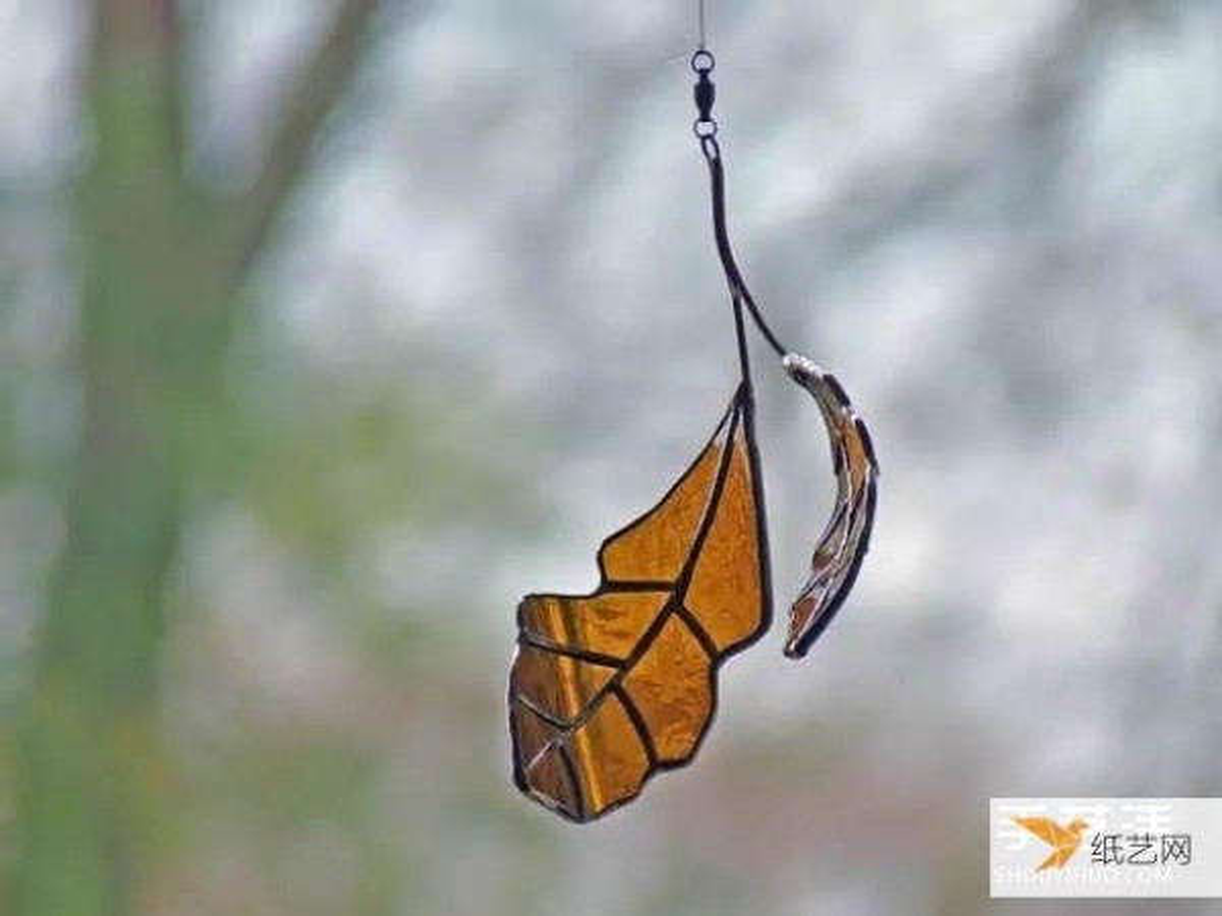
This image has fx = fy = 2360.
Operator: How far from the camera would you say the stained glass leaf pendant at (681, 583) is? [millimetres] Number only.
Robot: 552
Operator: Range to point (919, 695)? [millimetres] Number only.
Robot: 750
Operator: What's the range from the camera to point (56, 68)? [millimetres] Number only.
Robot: 748
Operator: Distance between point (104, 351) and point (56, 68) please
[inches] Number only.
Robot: 3.6
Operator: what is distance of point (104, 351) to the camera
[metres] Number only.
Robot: 0.739
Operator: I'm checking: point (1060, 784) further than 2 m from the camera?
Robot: no
